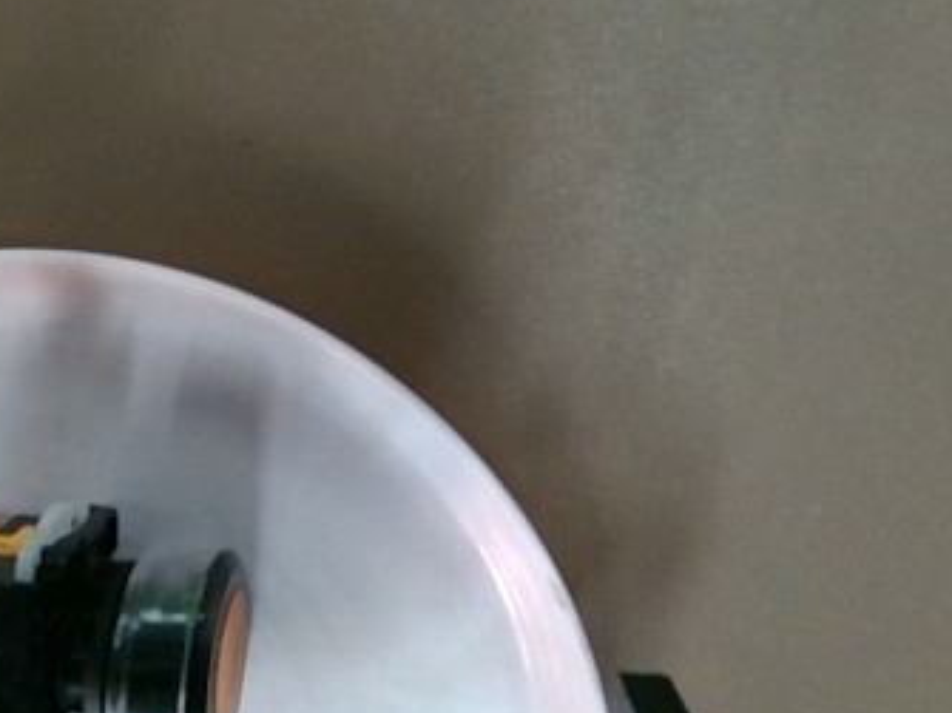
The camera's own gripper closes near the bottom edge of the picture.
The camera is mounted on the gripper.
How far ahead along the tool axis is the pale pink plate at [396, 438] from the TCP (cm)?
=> It's 1.9 cm.
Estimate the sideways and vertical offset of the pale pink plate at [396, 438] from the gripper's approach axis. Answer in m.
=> Go 0.015 m to the right and 0.035 m up.
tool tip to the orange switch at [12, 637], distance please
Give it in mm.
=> 43 mm in a straight line.
